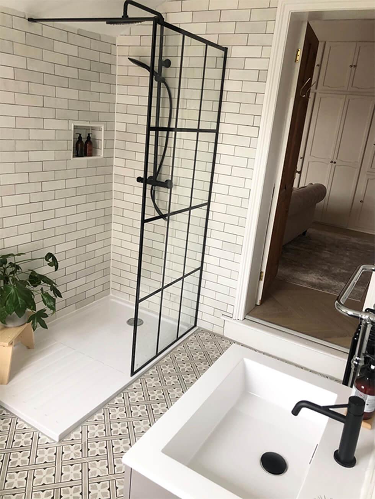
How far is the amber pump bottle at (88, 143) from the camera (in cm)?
319.9
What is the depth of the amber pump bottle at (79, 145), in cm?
313.1
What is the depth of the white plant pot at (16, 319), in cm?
258.4
